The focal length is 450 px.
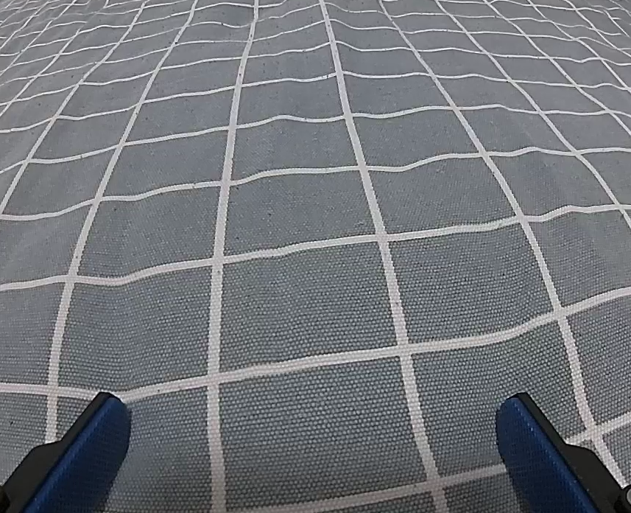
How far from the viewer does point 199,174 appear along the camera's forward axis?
16.9 cm

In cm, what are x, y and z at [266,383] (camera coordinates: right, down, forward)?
(-1.2, 3.2, 11.4)

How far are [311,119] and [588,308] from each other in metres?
0.134

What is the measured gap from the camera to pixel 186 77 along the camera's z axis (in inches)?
8.95

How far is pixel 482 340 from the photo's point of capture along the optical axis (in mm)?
121

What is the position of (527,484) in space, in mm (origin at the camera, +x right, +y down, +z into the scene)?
(46, 48, 82)

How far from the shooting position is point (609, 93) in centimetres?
23.7

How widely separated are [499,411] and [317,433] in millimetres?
45

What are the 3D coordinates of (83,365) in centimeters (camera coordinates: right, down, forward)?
(-6.6, 3.0, 11.6)

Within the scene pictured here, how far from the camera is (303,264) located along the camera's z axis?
0.139m

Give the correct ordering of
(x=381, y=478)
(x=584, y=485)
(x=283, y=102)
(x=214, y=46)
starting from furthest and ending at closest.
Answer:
1. (x=214, y=46)
2. (x=283, y=102)
3. (x=381, y=478)
4. (x=584, y=485)

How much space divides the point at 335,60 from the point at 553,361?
0.188 m

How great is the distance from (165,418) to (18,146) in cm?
17.1

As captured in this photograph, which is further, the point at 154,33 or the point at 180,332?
the point at 154,33

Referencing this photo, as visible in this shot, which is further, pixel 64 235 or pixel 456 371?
pixel 64 235

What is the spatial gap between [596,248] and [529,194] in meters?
0.033

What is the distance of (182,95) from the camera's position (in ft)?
0.700

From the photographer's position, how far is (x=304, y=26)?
27.0cm

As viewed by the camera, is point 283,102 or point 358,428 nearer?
point 358,428

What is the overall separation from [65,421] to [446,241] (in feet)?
0.415

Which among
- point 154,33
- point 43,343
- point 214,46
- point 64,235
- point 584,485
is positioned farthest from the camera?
point 154,33

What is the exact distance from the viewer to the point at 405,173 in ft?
0.548

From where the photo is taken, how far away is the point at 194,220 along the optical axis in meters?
0.152
